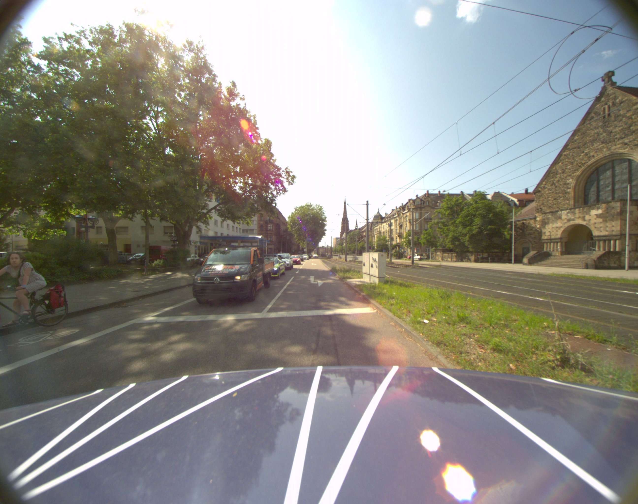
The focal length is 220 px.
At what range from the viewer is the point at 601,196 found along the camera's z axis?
26565 millimetres

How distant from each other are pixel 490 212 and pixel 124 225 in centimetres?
6436

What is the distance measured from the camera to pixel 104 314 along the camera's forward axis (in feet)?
23.0

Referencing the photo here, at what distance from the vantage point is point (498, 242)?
116 ft

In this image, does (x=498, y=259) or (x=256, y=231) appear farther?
(x=256, y=231)

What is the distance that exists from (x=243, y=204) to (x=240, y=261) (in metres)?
17.2

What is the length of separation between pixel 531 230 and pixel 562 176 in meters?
8.02

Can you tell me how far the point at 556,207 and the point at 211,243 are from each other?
196 ft

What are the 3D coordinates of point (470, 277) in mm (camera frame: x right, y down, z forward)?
(9273, 1425, 13789)

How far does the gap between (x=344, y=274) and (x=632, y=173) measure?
34.2m

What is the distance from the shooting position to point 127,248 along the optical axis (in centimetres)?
4239

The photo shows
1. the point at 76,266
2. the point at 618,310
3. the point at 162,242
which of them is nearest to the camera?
the point at 618,310

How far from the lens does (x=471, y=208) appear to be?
3893 cm

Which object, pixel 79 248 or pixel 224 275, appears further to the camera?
pixel 79 248

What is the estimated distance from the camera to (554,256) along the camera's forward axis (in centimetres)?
2764

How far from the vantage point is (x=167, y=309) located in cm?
743

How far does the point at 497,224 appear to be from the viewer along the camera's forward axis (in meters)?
35.3

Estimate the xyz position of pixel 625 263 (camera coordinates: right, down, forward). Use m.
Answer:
(30.14, 0.85, 22.15)

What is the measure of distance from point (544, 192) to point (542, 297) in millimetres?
36271

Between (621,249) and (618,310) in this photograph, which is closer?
(618,310)

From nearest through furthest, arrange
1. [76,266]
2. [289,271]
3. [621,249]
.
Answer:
1. [76,266]
2. [289,271]
3. [621,249]

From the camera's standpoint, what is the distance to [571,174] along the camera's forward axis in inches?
1146

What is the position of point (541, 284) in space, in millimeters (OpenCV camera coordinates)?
(10850, 1482, 10975)
